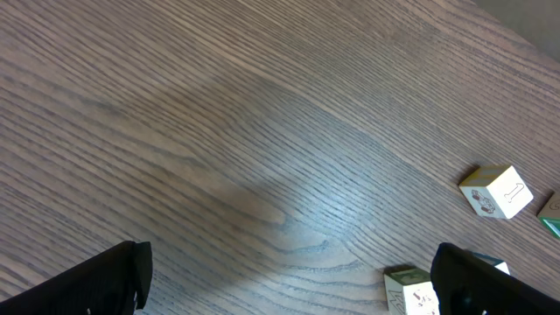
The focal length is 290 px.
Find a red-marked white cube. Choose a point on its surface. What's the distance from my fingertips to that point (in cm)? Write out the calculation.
Where the fingertips would meet: pixel (279, 258), depth ≈ 9.5 cm
Red-marked white cube: pixel (495, 190), depth ≈ 21.2 cm
Forward = object depth − fingertip depth = 21.2 − 9.5 = 11.7 cm
Right of the fingertips ≈ 16.2 cm
Down from the fingertips ≈ -1.0 cm
Total distance = √(forward² + right² + down²) = √(11.7² + 16.2² + (-1.0)²) = 20.0 cm
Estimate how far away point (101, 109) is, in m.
0.21
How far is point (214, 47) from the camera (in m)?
0.22
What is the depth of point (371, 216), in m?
0.23
